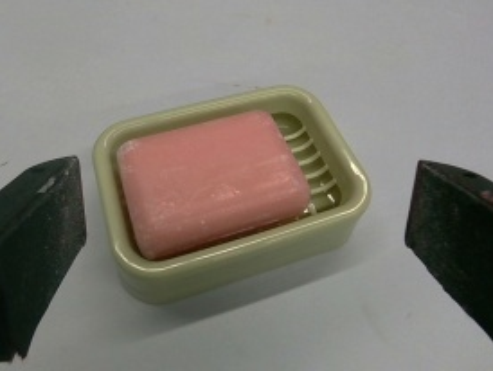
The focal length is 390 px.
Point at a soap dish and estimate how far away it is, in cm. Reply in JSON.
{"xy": [168, 280], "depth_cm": 16.1}
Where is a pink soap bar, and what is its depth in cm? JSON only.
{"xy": [216, 184], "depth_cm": 16.5}
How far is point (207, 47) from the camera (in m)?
0.28
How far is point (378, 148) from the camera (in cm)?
23.3
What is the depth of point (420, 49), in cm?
28.4
